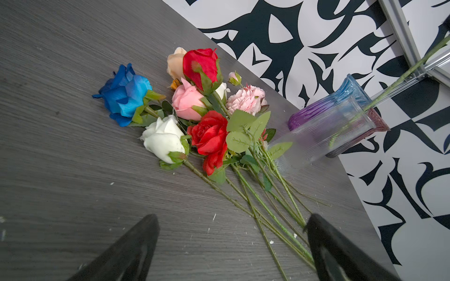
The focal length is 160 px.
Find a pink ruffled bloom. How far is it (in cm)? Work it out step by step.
Location: (247, 101)
Endpoints: (238, 90), (255, 113)
Size in the image = √((255 - 238)² + (113 - 90)²) = 29 px
Actual size ≈ 5.2 cm
Depth = focal length · actual size / size in the image = 160 · 5.2 / 29 = 28.7 cm
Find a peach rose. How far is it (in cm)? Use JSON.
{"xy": [175, 57], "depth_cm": 24.8}
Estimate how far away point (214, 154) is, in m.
0.218
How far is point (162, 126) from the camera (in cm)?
19.7
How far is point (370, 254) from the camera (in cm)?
45.9
